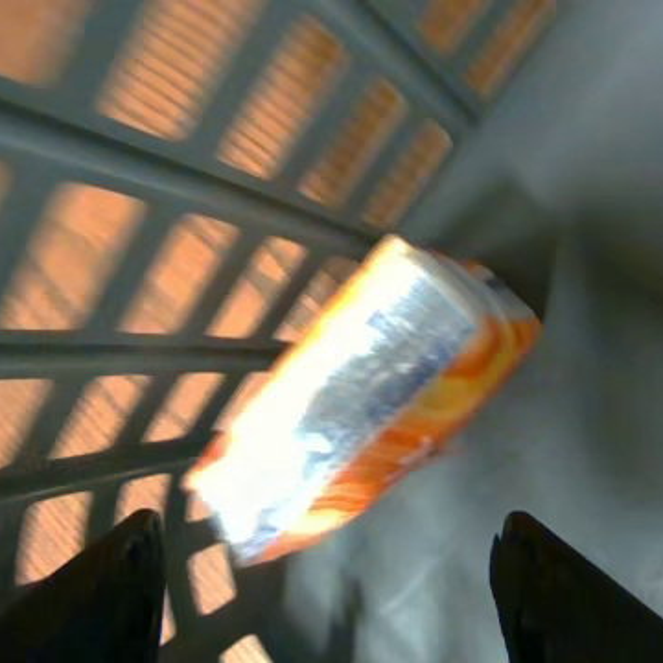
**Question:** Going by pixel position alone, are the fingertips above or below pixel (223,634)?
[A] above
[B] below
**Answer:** A

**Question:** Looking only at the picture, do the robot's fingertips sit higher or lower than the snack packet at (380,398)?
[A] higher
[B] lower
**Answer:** B

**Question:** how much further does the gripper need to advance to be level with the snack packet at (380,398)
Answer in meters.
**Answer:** 0.014 meters

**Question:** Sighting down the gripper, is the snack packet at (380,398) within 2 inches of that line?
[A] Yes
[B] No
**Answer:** A

